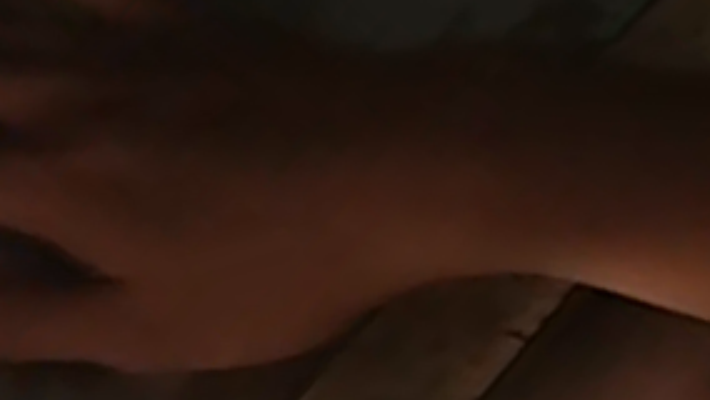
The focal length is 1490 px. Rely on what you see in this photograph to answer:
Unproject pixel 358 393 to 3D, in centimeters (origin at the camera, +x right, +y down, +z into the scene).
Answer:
(0.1, 4.8, 37.2)

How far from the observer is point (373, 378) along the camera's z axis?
37.4 centimetres

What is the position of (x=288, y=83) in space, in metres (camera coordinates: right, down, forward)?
(-0.016, -0.028, 0.356)

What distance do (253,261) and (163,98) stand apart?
0.046 m

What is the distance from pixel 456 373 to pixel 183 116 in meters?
0.095

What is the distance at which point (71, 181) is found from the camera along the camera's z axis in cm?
34.8

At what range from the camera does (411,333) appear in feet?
1.250

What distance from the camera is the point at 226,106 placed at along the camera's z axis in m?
0.353

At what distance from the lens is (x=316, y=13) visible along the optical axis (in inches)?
16.24

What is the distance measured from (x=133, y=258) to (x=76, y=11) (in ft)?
0.259

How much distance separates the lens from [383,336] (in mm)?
379

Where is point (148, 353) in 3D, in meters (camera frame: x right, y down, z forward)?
(-0.049, 0.036, 0.349)

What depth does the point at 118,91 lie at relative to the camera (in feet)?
1.176

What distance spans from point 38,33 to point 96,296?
7.9cm

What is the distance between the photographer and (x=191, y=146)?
1.139 feet

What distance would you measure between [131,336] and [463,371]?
8.7 cm

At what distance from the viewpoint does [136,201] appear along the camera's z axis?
13.58 inches
